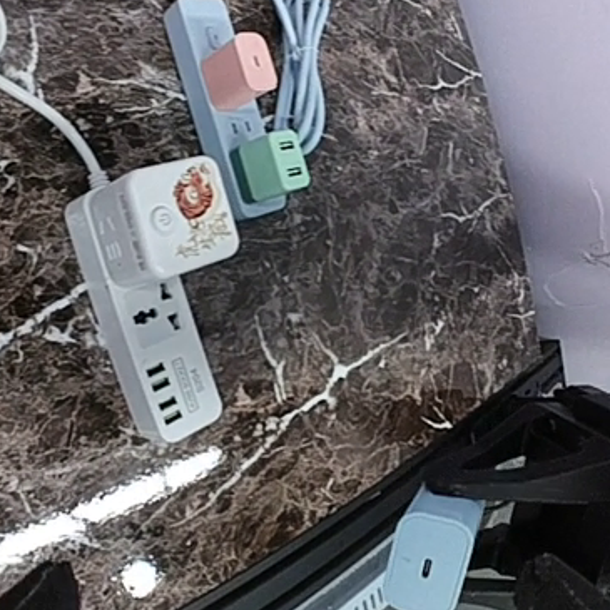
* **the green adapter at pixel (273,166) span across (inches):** 2
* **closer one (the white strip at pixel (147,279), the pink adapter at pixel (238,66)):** white strip
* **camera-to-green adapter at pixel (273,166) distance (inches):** 14
